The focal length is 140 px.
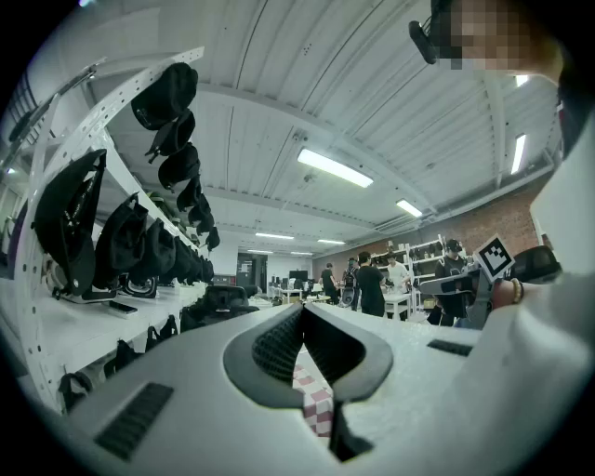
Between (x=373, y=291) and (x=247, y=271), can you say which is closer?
(x=373, y=291)

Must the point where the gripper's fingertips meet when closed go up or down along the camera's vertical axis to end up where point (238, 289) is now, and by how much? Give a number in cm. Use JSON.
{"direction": "down", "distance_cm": 34.4}

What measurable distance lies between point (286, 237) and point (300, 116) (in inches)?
132.14

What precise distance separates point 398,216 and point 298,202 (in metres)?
3.103

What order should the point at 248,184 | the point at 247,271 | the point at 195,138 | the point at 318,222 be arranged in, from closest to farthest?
the point at 195,138, the point at 248,184, the point at 318,222, the point at 247,271

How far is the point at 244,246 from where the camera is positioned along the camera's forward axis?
15.856ft

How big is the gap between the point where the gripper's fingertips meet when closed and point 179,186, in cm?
84.4

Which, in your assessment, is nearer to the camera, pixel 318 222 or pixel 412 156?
pixel 412 156

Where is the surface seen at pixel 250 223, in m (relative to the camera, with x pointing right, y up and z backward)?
(-1.523, 0.361, -4.206)

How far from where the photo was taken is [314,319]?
0.291ft

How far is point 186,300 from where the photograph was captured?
0.799 metres

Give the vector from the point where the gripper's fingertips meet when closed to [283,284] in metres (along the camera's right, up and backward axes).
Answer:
(-0.627, -1.816, -4.946)

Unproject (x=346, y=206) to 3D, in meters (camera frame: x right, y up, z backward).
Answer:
(1.161, 0.706, -3.354)

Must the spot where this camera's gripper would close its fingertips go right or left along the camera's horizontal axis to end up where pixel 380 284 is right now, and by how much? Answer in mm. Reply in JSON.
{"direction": "right", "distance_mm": 1328}

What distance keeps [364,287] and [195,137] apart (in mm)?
3311

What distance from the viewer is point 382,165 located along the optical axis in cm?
173.2

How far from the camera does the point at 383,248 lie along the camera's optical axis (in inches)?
170.99

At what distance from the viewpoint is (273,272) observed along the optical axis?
5.035m

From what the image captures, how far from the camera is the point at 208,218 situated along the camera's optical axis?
1.145 m

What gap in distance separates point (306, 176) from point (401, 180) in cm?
165.0

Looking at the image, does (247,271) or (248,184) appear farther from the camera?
(247,271)

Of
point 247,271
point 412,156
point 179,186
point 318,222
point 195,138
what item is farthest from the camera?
point 247,271

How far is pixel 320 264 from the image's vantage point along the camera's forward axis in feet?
18.038

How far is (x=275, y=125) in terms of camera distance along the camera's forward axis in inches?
55.82

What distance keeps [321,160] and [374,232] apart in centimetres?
398.2

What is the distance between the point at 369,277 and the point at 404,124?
221.8 cm

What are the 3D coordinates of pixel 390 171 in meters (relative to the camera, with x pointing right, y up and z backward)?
(1.392, 0.983, -1.835)
